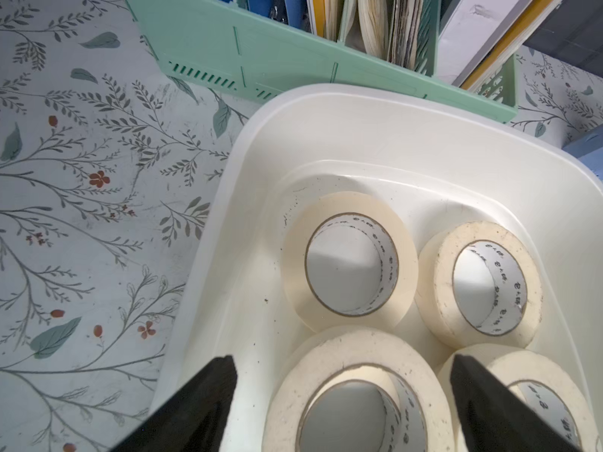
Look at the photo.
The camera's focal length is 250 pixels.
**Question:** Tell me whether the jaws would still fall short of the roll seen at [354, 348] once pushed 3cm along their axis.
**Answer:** yes

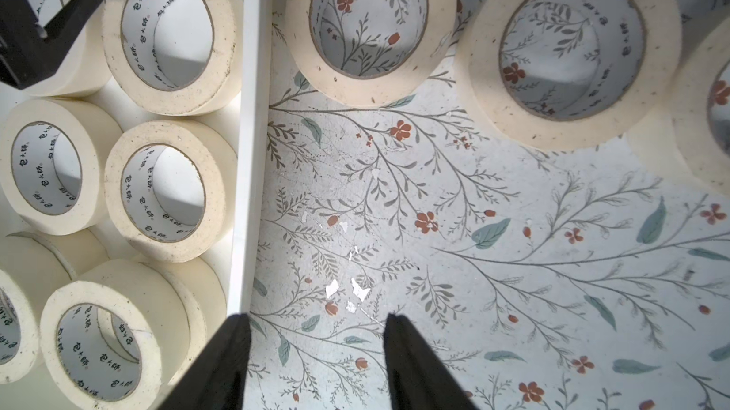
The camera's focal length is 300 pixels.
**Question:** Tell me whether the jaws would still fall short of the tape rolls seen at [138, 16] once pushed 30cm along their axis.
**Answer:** no

